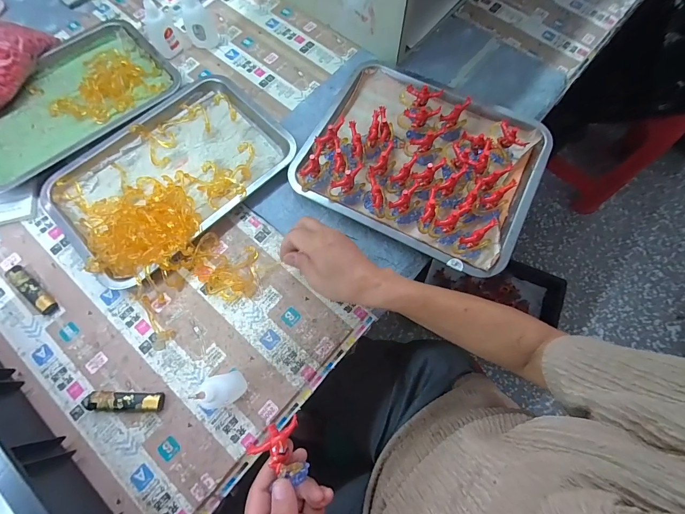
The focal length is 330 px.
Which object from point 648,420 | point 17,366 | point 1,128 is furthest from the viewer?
point 1,128

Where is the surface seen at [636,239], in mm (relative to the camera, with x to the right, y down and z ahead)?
(1057, -63, 1185)

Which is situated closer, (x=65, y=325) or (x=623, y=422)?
(x=623, y=422)

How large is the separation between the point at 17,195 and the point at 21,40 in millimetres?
238

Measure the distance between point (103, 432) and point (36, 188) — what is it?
335 millimetres

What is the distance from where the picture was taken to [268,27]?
22.11 inches

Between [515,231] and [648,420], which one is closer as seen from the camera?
[648,420]

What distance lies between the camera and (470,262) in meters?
0.424

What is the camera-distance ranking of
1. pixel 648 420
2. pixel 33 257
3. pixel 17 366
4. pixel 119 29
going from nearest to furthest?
pixel 648 420, pixel 17 366, pixel 33 257, pixel 119 29

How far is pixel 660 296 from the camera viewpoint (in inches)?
43.28

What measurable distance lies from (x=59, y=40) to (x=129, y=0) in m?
0.137

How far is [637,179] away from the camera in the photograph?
3.977ft

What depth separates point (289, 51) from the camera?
1.785 feet

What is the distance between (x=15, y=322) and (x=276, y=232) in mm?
330

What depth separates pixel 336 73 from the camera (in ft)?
1.743

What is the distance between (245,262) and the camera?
42.7 centimetres

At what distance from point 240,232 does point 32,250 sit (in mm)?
271

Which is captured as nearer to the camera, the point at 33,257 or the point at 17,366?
the point at 17,366

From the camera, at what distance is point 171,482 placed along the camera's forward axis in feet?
1.143

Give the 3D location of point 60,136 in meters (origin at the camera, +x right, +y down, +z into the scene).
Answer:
(-0.409, -0.174, 0.477)

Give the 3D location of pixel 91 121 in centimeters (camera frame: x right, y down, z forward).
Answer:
(-37.1, -20.0, 48.7)

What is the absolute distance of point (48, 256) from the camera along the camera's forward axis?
429 millimetres

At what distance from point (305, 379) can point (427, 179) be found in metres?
0.293
